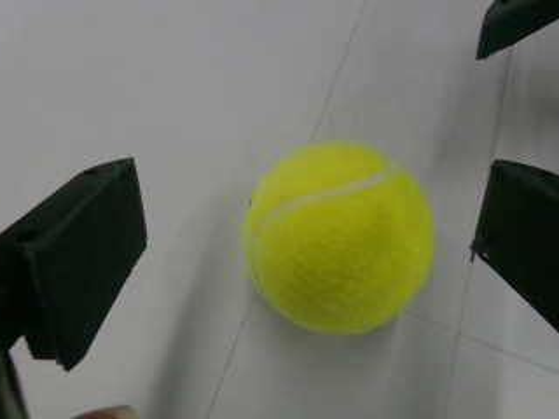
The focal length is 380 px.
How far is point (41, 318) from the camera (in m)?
0.063
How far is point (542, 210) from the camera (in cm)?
7.4
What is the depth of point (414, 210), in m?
0.116
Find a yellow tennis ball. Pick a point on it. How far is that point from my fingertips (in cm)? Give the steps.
Where the fingertips would meet: at (303, 193), depth ≈ 10.8 cm
Yellow tennis ball: at (338, 236), depth ≈ 10.6 cm
Ahead = object depth - fingertip depth = 10.6 - 10.8 = -0.2 cm
Right of the fingertips ≈ 1.0 cm
Down from the fingertips ≈ 1.2 cm
Distance = √(ahead² + right² + down²) = √((-0.2)² + 1.0² + 1.2²) = 1.6 cm
